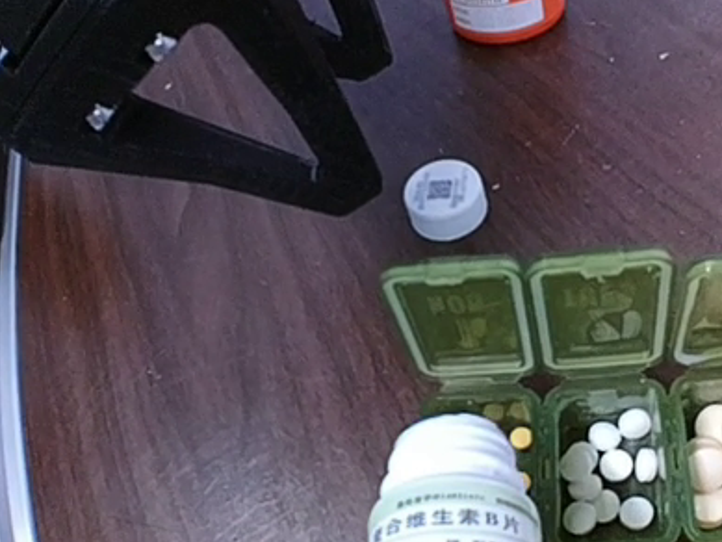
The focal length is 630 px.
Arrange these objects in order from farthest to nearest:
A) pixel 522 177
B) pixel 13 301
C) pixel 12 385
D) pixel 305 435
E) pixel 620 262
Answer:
pixel 13 301 → pixel 12 385 → pixel 522 177 → pixel 305 435 → pixel 620 262

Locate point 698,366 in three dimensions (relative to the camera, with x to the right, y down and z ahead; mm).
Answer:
(77, 23, 128)

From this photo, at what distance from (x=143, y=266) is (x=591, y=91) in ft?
0.610

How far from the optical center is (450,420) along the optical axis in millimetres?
109

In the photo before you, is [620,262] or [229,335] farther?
[229,335]

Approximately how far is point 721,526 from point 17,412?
0.784ft

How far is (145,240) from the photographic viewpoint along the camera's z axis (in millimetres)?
251

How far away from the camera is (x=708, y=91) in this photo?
7.96 inches

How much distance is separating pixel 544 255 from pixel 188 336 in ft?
0.399

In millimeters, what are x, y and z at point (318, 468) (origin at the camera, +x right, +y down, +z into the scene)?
(-13, 55, 169)

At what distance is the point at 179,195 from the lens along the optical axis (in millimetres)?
260

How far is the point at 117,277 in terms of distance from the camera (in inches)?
9.61

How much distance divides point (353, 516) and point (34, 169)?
0.274 metres

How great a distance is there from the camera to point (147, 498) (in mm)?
181

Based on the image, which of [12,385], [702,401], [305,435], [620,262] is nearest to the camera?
[620,262]

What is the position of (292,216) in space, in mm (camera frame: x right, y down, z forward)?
(-25, -20, 230)

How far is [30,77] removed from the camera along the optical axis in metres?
0.103

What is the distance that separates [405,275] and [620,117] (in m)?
0.133

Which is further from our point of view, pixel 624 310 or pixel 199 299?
pixel 199 299

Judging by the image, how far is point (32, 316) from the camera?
250 millimetres

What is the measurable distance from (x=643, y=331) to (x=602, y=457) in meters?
0.037

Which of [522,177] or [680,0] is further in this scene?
[680,0]

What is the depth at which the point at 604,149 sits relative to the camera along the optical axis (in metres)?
0.202
